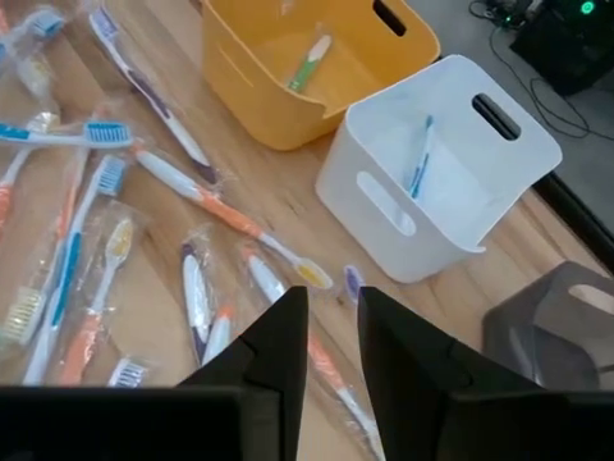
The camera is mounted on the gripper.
Compared with the jaws, the smooth orange bin seen at column 261, row 36 is off to the left.
Viewed through the wrist-mounted camera, the smooth orange bin seen at column 261, row 36 is displaced vertically from the gripper's boresight by nine centimetres up.
In the gripper's forward direction, the gap from the tips to the smooth orange bin seen at column 261, row 36 measures thirty-five centimetres.
To grasp the white bin seen at column 417, row 234, the jaws have to slide right.
